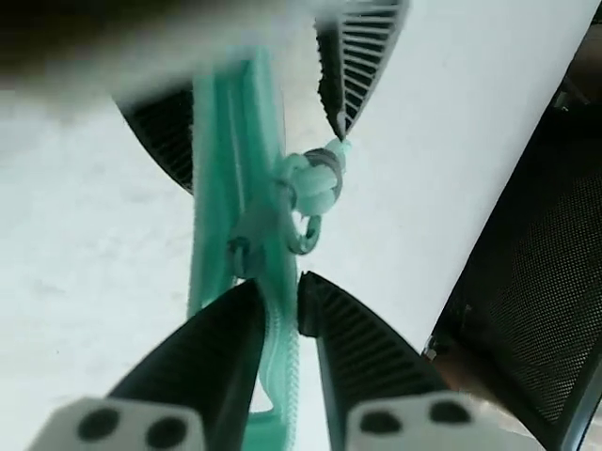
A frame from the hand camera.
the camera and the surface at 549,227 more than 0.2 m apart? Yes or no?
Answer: yes
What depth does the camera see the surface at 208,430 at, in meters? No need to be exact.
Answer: roughly 0.08 m
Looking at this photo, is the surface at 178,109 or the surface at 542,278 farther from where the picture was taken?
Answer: the surface at 542,278
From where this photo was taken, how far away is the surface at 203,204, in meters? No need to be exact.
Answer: roughly 0.14 m
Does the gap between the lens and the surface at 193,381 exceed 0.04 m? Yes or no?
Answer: yes
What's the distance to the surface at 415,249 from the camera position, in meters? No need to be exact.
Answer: roughly 0.44 m
